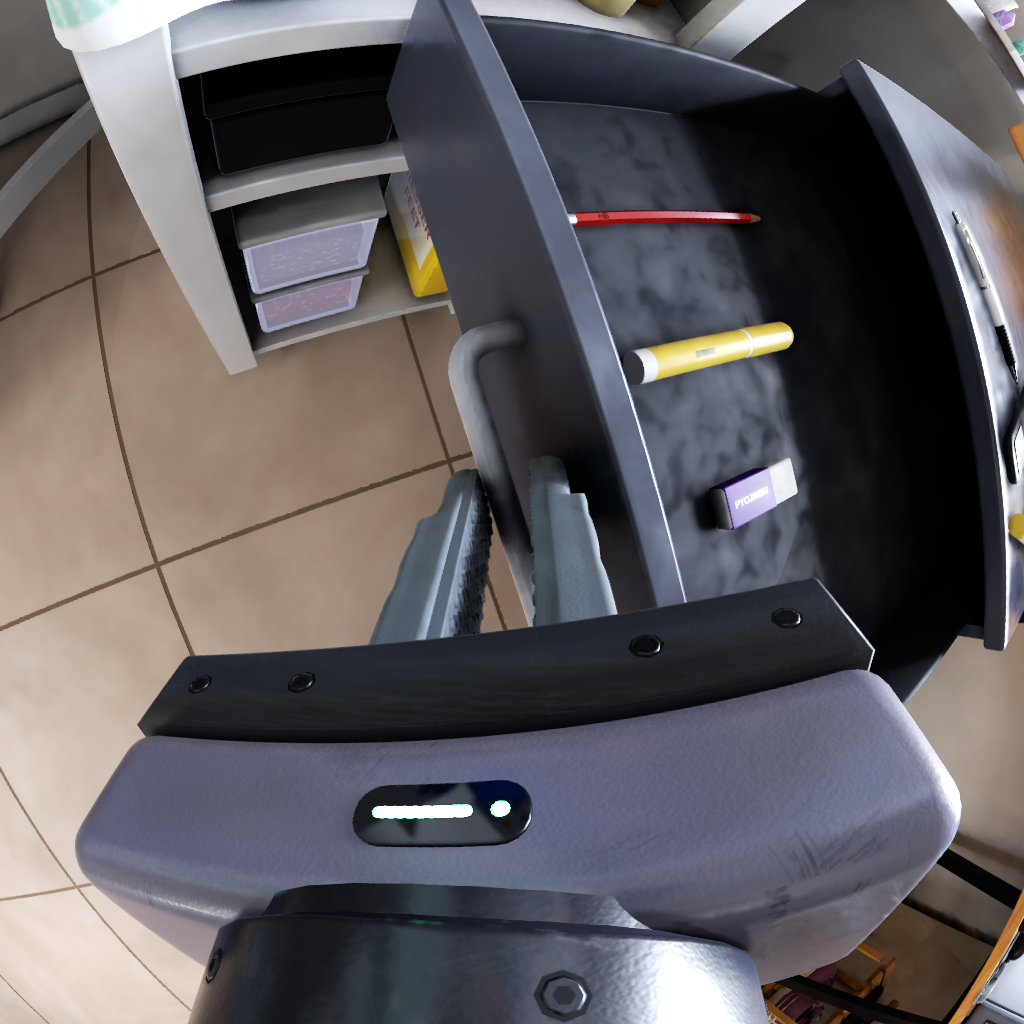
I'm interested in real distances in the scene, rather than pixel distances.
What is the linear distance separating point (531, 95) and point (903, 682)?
16.86 inches

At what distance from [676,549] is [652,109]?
269 millimetres

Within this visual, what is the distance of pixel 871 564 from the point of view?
325mm

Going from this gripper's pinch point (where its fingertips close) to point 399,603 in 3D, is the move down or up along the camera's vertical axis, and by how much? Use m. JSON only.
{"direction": "down", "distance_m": 0.026}

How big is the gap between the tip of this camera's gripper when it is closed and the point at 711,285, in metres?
0.184

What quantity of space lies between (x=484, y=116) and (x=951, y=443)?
1.702ft

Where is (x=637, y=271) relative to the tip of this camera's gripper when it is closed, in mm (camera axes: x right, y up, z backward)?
(65, 117, -58)

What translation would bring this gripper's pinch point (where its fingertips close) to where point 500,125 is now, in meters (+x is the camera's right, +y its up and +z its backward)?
(-0.003, 0.118, 0.049)

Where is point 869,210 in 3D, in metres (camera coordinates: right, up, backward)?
(0.329, 0.278, -0.347)

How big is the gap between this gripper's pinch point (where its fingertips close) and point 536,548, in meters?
0.066

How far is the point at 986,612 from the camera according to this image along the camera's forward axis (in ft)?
0.891

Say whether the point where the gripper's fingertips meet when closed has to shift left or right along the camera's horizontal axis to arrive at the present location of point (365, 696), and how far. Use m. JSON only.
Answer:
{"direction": "left", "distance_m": 0.020}

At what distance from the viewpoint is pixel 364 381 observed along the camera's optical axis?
0.731 meters

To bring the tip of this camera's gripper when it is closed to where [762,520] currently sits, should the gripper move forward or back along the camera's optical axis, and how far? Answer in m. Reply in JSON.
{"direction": "forward", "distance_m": 0.090}

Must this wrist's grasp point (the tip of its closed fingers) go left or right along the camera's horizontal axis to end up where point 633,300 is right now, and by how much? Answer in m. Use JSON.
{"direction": "right", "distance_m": 0.061}

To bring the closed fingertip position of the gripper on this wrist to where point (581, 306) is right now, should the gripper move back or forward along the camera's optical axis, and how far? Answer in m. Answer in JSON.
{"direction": "back", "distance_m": 0.039}

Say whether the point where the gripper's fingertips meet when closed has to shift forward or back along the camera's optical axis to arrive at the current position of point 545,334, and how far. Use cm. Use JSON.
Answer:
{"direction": "back", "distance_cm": 2.6}

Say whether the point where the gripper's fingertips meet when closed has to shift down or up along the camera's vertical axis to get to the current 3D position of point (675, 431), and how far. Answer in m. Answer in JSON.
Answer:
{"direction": "up", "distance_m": 0.034}

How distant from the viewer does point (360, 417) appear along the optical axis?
730 millimetres

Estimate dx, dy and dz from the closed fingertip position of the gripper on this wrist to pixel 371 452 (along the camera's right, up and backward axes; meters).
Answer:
(-0.203, 0.080, -0.551)
